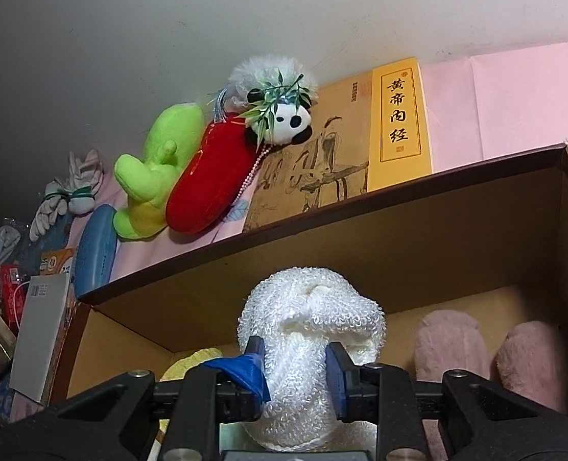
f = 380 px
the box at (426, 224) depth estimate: 7.1 inches
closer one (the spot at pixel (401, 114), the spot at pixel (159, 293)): the spot at pixel (159, 293)
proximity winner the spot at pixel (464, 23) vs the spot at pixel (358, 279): the spot at pixel (358, 279)
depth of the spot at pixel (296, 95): 16.0 inches
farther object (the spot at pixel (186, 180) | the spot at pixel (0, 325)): the spot at pixel (0, 325)
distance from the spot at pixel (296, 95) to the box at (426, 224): 10.8 inches
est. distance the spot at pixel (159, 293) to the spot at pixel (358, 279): 5.2 inches
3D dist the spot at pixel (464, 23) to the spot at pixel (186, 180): 14.0 inches
